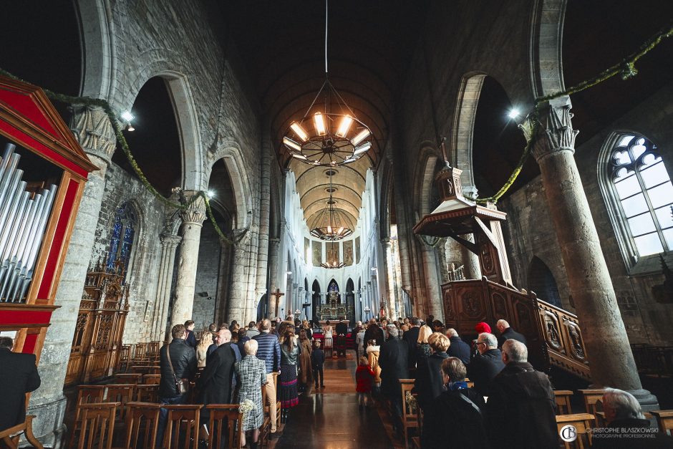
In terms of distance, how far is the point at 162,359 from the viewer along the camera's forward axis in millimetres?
3391

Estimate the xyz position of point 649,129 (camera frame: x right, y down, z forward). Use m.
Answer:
(8.15, -2.46, 7.80)

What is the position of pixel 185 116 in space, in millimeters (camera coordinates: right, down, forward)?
(-3803, -2715, 7527)

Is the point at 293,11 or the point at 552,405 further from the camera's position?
the point at 293,11

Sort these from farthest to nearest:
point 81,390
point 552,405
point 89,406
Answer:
point 81,390 > point 89,406 > point 552,405

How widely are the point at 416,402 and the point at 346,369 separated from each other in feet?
19.0

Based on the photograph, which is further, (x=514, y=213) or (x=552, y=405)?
(x=514, y=213)

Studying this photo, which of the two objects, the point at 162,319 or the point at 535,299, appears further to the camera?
the point at 162,319

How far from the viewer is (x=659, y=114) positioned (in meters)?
7.57

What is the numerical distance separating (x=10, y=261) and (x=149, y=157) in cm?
980

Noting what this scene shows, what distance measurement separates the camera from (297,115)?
1709 centimetres

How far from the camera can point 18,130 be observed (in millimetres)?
2920

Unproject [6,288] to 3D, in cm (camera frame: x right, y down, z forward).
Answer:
(-319, 62, 290)

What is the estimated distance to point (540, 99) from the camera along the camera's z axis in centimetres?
471

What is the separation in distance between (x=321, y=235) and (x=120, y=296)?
53.8ft

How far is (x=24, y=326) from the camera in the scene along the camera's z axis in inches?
114

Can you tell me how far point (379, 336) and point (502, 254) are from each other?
3216mm

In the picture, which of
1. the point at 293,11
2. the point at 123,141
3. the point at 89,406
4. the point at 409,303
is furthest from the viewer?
the point at 409,303

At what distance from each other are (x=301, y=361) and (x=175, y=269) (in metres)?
10.4

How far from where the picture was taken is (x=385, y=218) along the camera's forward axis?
54.2 feet

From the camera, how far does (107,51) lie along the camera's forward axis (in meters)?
4.52

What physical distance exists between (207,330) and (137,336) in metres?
8.81

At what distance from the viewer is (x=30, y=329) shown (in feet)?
9.88
